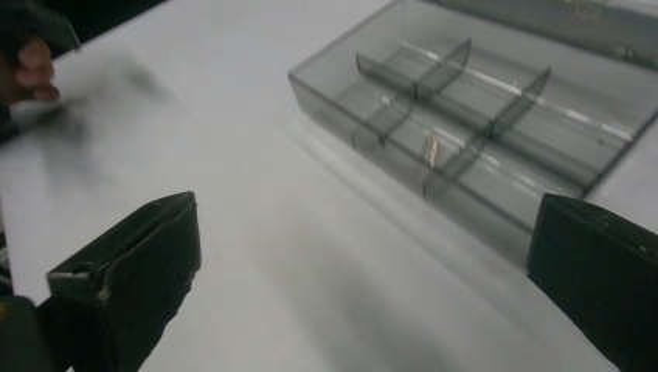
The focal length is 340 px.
How far off is the point at x=349, y=296 from whoever took this picture (centimeters)? Just the number.
Answer:
18.5
At what distance from the camera does the point at x=531, y=17 appear (centimeters)? Just the number.
Answer:
28.3
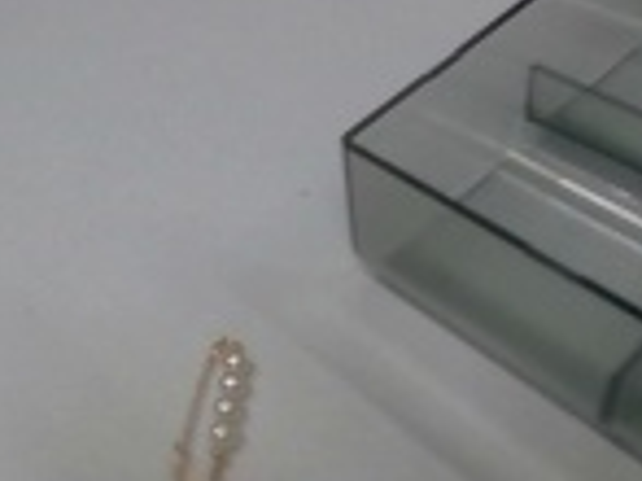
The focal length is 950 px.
How far off is the small gold pearl-set pin at x=211, y=417 from whoever took this picture (centimeters)? Just the number.
Answer:
20.0
At what distance from the camera does the point at x=172, y=452 appear (centimeters)? Just the number.
Answer:
19.4
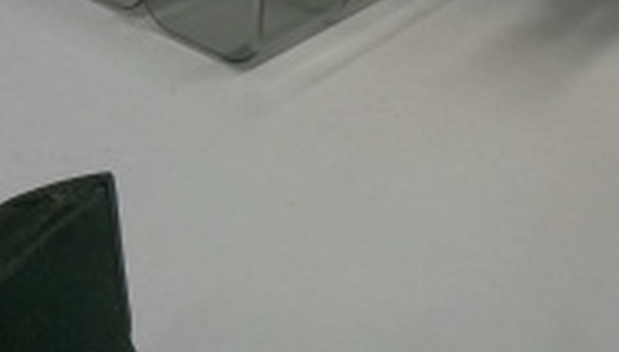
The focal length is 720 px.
How far off is the point at x=610, y=310 from whoever took this picture (centimeters)? Just the number.
Answer:
20.2
At what distance from the camera does the point at x=406, y=317 appear (centimeters)? Just the number.
Answer:
19.5
